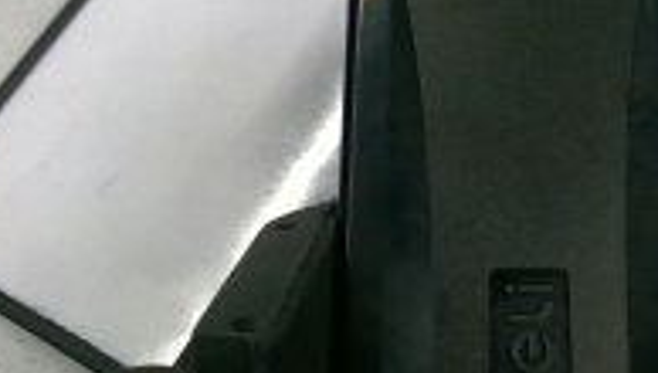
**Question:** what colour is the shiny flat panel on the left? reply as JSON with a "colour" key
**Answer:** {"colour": "white"}

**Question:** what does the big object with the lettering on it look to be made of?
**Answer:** It looks like molded plastic.

**Question:** The spot seen at column 527, row 228: more than 2 in from the lens or not? (yes/no)
**Answer:** yes

**Question:** Range to the spot at column 103, row 371? Use inches.
**Answer:** 5.3 in

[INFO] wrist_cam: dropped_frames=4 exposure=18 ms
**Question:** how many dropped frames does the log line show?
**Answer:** The log line shows 4 dropped frames.

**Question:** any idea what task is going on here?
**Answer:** The camera is right up close to a lettered object, maybe to pick it up or move it, but one frame doesn't make the task clear.

